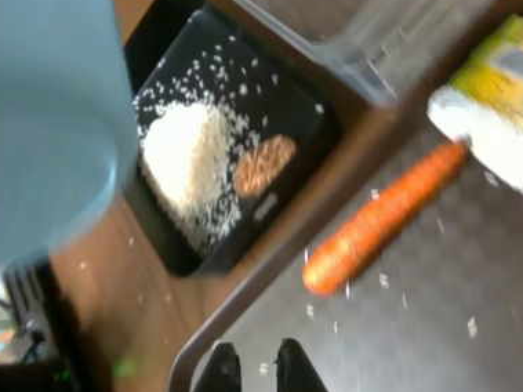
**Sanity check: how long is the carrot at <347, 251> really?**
approx. 135 mm

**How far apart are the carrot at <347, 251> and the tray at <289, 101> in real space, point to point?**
approx. 151 mm

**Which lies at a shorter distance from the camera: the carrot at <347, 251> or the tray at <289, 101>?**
the carrot

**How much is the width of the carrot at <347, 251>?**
approx. 26 mm

